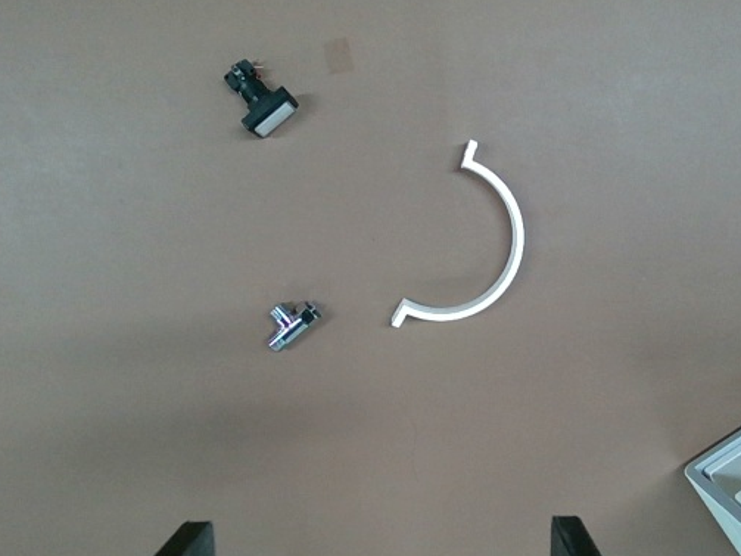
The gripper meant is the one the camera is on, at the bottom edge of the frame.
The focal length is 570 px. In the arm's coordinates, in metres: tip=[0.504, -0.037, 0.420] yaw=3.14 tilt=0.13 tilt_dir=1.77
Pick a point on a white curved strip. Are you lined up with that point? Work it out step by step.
White curved strip: at (408, 308)
Where the gripper would land: (399, 287)
Gap right in the image ≈ 0.008 m
Gap up in the image ≈ -0.021 m
Image right, in the arm's axes = (cos(yaw), sin(yaw)) = (cos(3.14), sin(3.14)) = (-1.000, 0.002)
Image up, in the arm's axes = (-sin(yaw), cos(yaw)) = (-0.002, -1.000)
Move = gap right × image right + gap up × image up = 0.008 × (-1.000, 0.002) + (-0.021) × (-0.002, -1.000) = (-0.008, 0.021) m
Target = tip + move = (0.504, -0.037) + (-0.008, 0.021) = (0.496, -0.016) m
Length of the move = √((-0.008)² + 0.021²) = 0.022 m
Lined up (within 0.02 m)? 0.022 ≥ 0.02, so no
